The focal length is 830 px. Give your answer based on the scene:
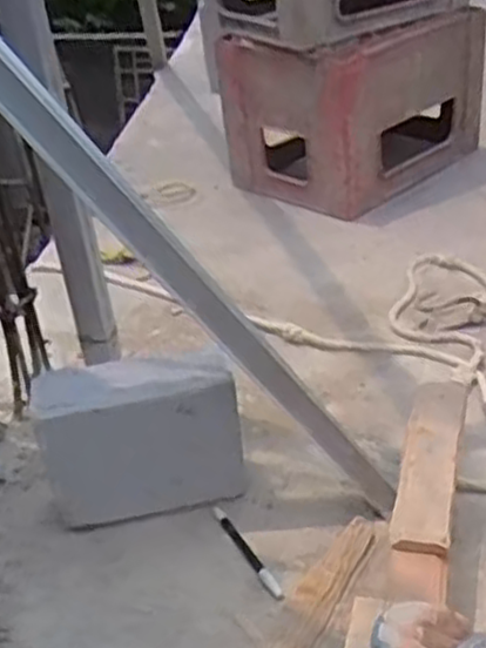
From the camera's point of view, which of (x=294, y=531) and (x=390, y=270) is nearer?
(x=294, y=531)

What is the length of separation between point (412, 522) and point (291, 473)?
292 millimetres

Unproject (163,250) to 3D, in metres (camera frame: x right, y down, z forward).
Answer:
(-0.067, -0.062, 0.751)

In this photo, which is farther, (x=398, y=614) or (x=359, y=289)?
(x=359, y=289)

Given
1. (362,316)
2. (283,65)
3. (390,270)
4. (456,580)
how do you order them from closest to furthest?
1. (456,580)
2. (362,316)
3. (390,270)
4. (283,65)

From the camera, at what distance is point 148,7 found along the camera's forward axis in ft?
7.432

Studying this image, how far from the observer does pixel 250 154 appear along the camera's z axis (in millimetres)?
1705

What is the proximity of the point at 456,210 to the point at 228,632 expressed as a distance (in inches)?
38.45

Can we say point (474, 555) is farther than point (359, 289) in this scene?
No

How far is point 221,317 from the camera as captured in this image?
77.8 cm

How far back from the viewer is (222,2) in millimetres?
1604

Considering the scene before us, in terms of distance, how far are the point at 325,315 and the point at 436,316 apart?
0.174 m

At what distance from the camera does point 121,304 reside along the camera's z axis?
1290 mm

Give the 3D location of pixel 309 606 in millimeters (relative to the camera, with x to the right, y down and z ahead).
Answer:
(61, 266, 753)

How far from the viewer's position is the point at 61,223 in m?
1.004

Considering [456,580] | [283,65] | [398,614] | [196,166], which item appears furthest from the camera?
[196,166]

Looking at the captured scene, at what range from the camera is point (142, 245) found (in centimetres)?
75.1

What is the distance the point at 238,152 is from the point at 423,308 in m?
0.685

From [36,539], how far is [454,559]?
0.445 m

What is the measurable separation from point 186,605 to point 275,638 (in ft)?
0.343

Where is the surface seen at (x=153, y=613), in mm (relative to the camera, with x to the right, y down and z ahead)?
(-88, 280, 788)

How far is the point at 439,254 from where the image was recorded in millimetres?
1373

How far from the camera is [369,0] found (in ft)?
5.857
